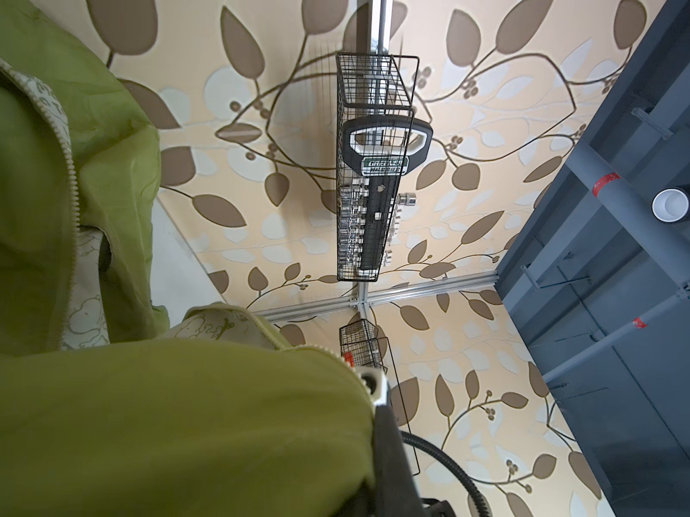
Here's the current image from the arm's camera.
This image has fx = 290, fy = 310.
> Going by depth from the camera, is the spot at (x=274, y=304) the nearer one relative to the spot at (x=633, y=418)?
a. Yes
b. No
a
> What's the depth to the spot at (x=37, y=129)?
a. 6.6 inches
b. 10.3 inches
b
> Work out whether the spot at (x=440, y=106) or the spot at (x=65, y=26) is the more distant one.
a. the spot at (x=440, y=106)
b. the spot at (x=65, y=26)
a
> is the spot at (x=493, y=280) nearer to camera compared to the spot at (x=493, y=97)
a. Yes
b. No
b
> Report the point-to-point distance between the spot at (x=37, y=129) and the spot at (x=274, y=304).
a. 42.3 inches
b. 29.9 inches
b
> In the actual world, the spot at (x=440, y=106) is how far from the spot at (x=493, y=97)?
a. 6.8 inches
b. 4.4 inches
b
